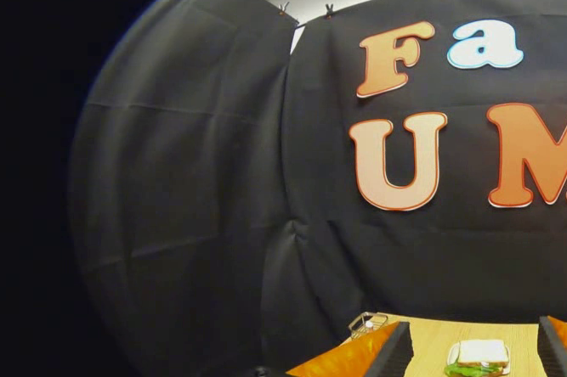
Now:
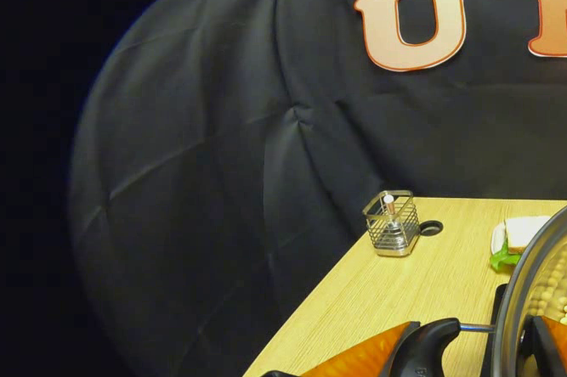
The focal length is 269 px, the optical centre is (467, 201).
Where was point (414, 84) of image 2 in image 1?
[395, 221]
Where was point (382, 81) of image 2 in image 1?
[369, 213]
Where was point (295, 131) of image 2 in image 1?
[292, 242]
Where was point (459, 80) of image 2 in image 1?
[432, 224]
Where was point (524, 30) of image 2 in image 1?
[486, 181]
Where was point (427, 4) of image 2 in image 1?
[408, 145]
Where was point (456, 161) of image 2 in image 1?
[425, 287]
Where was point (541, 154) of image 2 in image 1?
[496, 285]
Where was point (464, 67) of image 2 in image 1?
[436, 213]
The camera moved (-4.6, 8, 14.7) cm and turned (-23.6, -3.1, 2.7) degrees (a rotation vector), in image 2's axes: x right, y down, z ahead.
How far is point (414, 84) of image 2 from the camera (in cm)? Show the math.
In image 1: (395, 221)
Lens distortion: too large to triangulate
Depth by eye ≈ 56.4 cm
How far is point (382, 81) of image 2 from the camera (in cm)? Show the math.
In image 1: (369, 213)
Lens distortion: too large to triangulate
Depth by eye ≈ 57.4 cm
